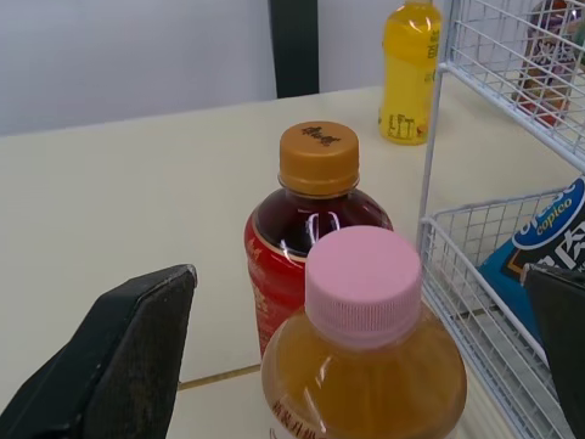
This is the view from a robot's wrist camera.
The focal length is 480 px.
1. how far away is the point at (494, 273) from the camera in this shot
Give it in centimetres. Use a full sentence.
Measured from the camera, the point at (494, 273) is 27.8 cm away.
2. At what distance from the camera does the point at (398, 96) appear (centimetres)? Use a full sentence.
The distance from the camera to the point at (398, 96) is 46.7 cm.
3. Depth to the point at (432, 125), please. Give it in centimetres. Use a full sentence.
From the lens, the point at (432, 125) is about 25.3 cm away.
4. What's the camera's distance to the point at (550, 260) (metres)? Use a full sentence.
The camera is separated from the point at (550, 260) by 0.236 m.
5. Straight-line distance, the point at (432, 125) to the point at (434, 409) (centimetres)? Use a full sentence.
In the real scene, the point at (432, 125) and the point at (434, 409) are separated by 16.9 cm, point to point.
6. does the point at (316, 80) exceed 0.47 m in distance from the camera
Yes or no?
Yes.
